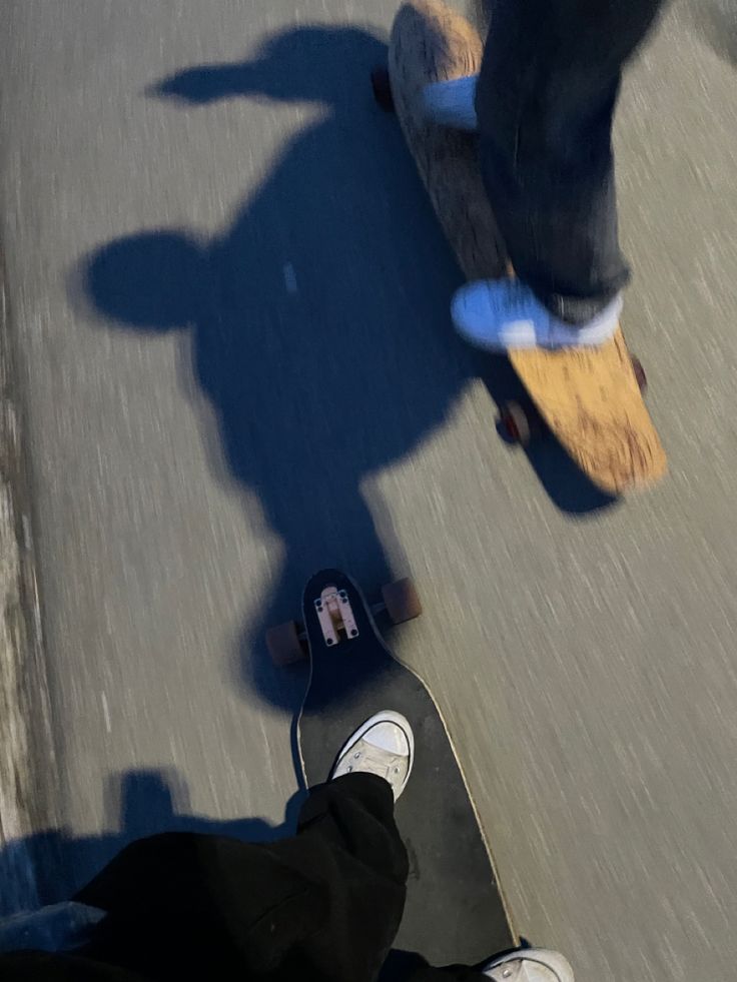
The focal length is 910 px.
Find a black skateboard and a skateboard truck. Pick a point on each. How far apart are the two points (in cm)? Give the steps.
Black skateboard: at (435, 780), depth ~ 134.2 cm
Skateboard truck: at (334, 615), depth ~ 139.6 cm
Difference across the image ~ 28.1 cm
Depth difference = 139.6 - 134.2 = 5.4 cm
Distance = sqrt(difference across the image**2 + depth difference**2) = sqrt(28.1**2 + 5.4**2) = 28.6 cm
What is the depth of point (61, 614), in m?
1.489
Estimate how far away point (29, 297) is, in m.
1.667
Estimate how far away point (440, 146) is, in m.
1.478
